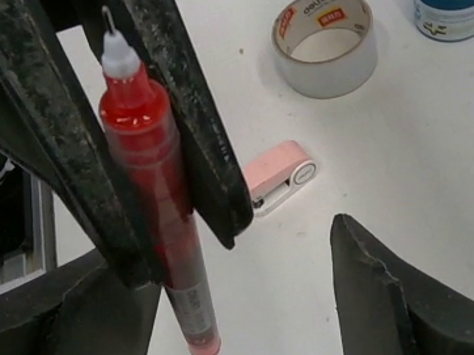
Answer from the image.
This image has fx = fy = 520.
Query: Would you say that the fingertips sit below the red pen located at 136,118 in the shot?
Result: yes
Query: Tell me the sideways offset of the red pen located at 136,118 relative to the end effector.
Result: left 1.1 cm
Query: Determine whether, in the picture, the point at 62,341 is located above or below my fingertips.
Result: below
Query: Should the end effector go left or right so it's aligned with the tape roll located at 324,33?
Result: right
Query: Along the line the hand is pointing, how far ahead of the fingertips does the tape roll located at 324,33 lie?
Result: around 31.9 cm
